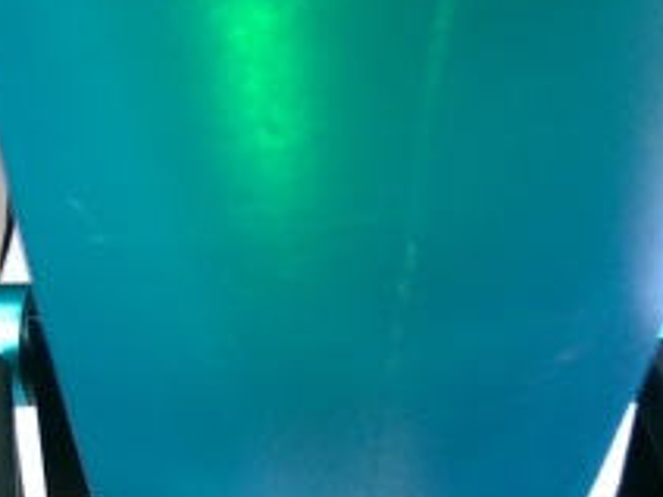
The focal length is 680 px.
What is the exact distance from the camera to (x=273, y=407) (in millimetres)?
56

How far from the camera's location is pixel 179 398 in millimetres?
56

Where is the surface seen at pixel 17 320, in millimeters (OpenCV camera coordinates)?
(-39, 9, 81)

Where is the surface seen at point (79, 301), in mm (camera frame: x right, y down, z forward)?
(-20, 4, 53)

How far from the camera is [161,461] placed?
2.44 inches

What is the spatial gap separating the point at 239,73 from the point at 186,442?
0.034 meters

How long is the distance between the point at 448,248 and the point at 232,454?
0.027m

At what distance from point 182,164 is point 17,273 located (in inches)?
10.92

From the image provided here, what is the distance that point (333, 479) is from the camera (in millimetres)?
62

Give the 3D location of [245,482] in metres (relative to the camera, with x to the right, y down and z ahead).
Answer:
(-0.008, 0.021, 0.062)

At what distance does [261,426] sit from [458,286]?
0.067 feet

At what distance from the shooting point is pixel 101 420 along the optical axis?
0.062 metres

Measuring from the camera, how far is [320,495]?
0.208 ft

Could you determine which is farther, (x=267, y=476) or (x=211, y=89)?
(x=267, y=476)

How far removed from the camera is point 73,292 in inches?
2.08

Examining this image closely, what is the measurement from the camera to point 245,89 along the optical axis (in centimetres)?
4.1

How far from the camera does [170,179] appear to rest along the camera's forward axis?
0.044m

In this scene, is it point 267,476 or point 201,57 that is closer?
point 201,57

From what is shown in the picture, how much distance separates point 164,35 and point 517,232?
1.08 inches

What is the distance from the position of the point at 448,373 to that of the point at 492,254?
0.011 meters
